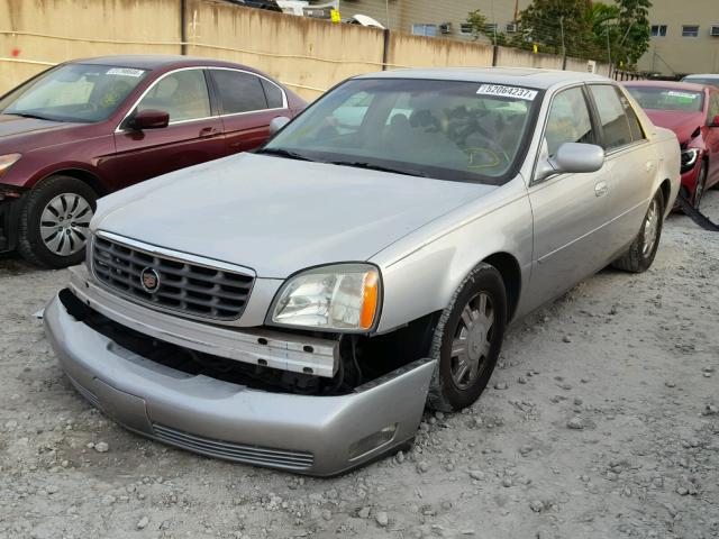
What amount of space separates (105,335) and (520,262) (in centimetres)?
199

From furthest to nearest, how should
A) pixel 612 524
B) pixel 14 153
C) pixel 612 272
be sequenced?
pixel 612 272 → pixel 14 153 → pixel 612 524

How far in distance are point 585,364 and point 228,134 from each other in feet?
12.5

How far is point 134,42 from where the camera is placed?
11.9 metres

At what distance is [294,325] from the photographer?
275 cm

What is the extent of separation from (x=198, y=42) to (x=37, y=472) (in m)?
11.3

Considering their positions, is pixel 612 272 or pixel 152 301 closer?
pixel 152 301

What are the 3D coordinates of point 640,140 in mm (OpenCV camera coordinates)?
(2106, -962, 5551)

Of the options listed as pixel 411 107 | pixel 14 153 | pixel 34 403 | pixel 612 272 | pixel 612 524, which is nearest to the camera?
pixel 612 524

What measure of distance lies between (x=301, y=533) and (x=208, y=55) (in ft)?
39.3

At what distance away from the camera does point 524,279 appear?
377 cm

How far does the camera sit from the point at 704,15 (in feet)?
150

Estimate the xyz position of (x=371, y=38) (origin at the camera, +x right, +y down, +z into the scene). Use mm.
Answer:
(271, -5305, 17047)

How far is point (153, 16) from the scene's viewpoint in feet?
39.8

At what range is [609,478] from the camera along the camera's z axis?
10.1 feet

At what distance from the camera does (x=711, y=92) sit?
10.0 m

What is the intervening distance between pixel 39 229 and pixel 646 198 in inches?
174

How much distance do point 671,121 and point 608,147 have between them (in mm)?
4558

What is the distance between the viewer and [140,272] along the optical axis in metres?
3.01

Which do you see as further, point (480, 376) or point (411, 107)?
point (411, 107)

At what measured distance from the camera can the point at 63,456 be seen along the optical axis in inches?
119

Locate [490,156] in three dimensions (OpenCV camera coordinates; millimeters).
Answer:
(687, -592, 3893)

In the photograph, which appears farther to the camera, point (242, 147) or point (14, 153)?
point (242, 147)
